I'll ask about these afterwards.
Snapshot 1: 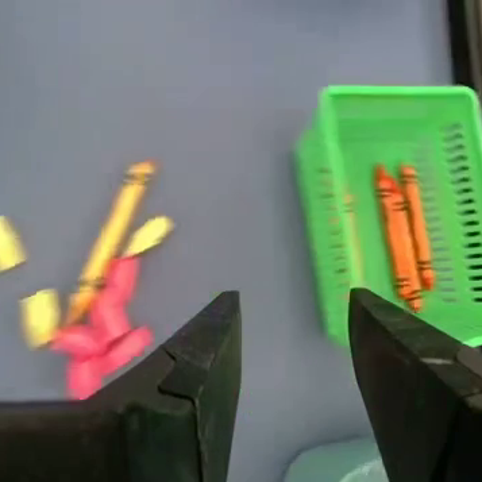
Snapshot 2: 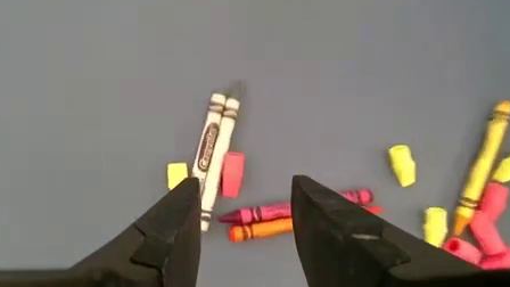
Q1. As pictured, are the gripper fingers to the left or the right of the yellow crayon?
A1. Left.

